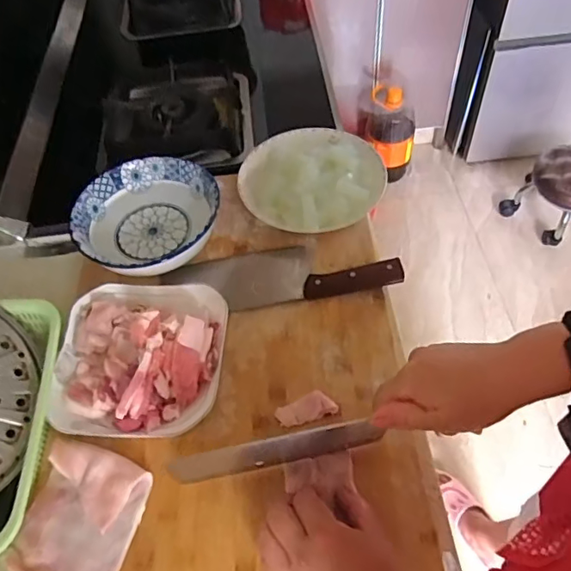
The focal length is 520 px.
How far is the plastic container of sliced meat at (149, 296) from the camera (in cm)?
55.9
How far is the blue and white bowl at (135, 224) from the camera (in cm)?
67.9
